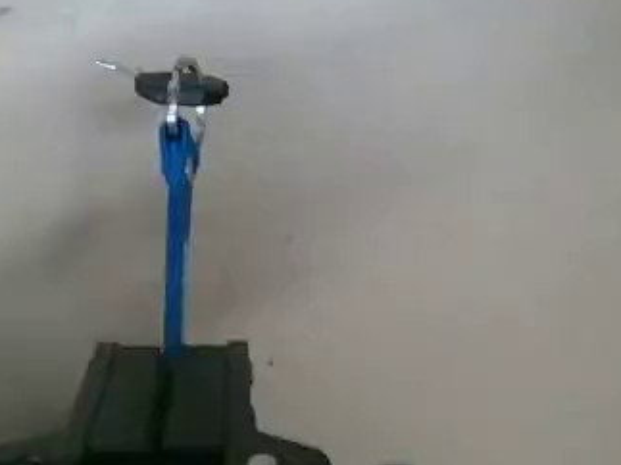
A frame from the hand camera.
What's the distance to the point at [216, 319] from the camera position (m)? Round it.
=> Depth: 0.39 meters.
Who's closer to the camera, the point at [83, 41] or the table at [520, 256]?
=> The point at [83, 41] is in front.
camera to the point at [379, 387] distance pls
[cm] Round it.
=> Estimated at 41 centimeters.
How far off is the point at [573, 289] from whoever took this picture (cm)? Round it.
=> Roughly 40 centimeters.
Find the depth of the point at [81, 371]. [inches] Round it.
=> It's roughly 15 inches from the lens.
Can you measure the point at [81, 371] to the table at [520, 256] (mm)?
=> Best guess: 233 millimeters.
